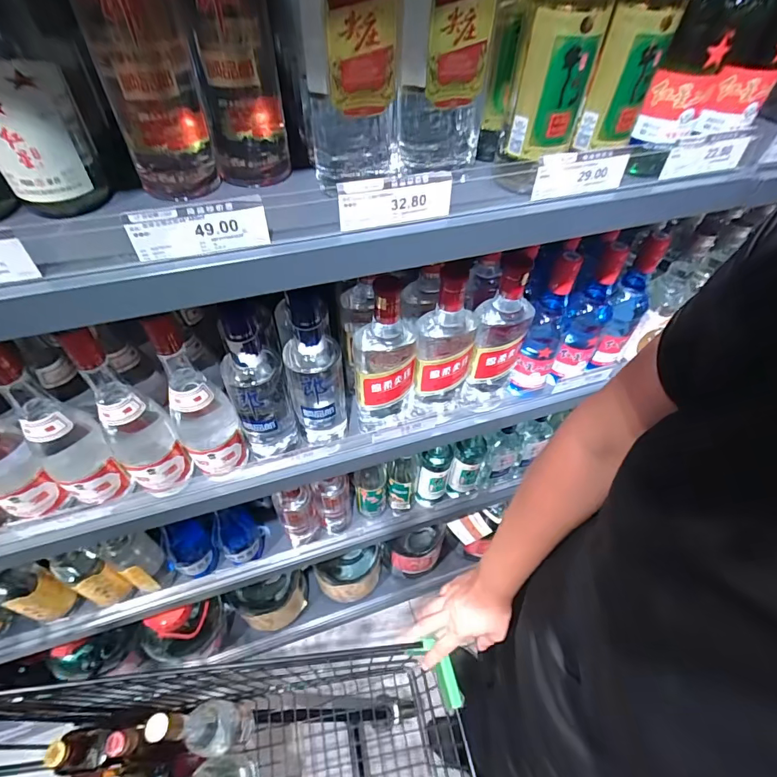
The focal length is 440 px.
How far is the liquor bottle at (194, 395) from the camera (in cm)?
51.2
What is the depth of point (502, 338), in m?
0.561
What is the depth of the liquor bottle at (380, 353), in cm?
56.5
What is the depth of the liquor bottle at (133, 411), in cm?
49.6
